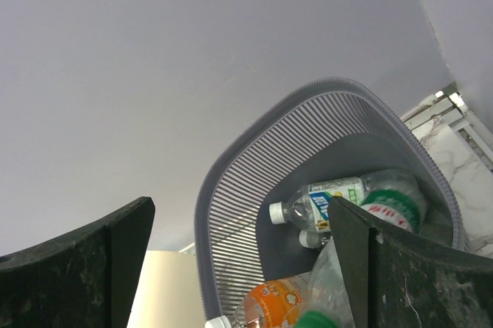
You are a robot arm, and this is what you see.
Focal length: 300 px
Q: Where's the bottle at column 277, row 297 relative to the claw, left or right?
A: right
